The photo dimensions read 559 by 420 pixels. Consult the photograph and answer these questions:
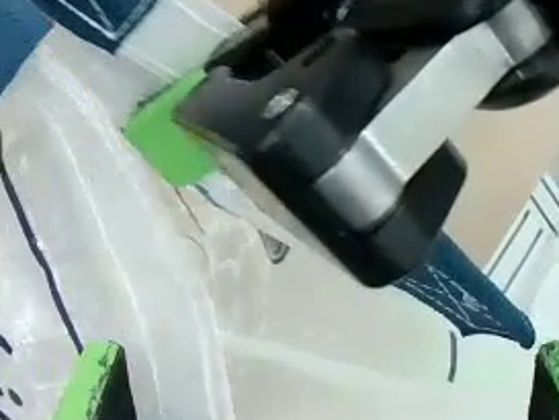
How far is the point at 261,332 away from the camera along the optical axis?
0.45 meters

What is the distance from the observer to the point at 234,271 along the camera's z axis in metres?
0.44

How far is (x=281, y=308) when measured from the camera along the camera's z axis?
457 mm

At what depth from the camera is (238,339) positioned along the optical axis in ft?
1.45
